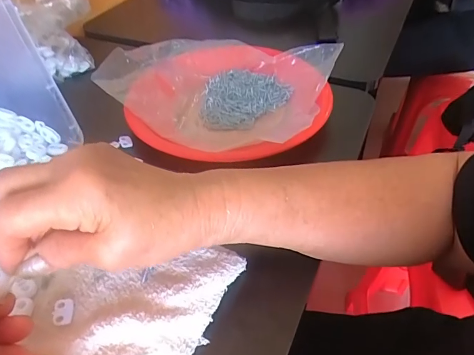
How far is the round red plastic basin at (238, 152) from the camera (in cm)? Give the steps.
Endpoints: (129, 129), (333, 104)
True span ≈ 23.6 cm
Span in the image = √((333 − 129)² + (129 − 104)²) = 206 px
Focal length ≈ 390 px
Depth = focal length × true span / span in the image = 390 × 23.6 / 206 = 44.7 cm
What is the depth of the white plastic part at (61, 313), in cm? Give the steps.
Endpoints: (63, 298), (63, 325)
True span ≈ 1.8 cm
Span in the image = 325 − 298 = 27 px
Depth = focal length × true span / span in the image = 390 × 1.8 / 27 = 26.0 cm
